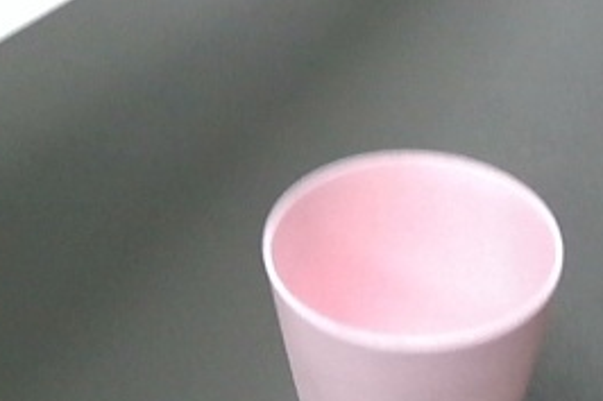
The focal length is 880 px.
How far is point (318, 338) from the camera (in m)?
0.198
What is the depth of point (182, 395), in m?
0.282
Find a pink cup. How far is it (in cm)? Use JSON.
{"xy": [413, 263], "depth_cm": 26.0}
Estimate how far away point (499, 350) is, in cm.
19.6
